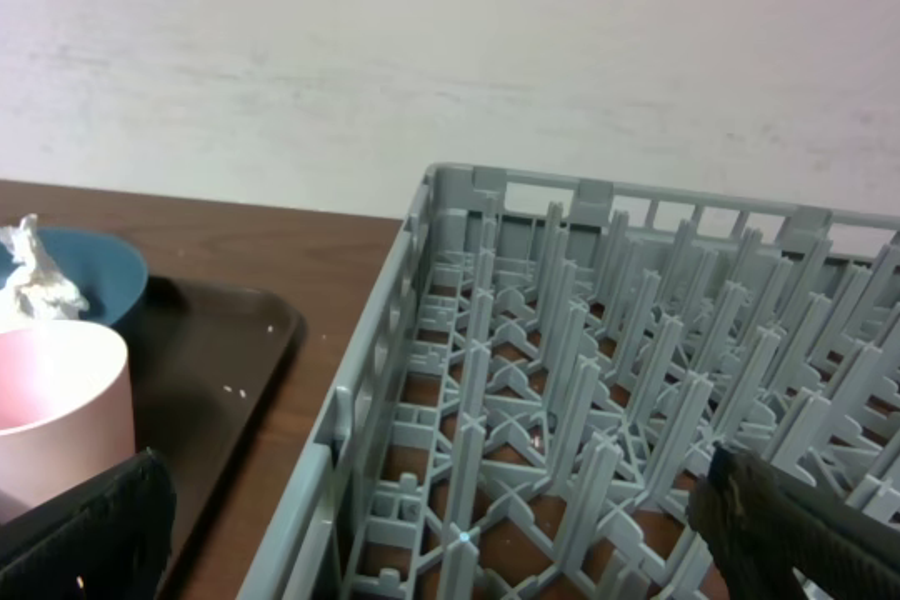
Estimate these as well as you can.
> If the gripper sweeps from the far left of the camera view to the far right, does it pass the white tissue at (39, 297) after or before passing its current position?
Before.
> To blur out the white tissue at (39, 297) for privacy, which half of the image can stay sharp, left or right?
Right.
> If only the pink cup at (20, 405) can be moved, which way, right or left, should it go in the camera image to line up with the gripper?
Right.
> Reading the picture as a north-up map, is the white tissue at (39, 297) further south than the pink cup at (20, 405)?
No.
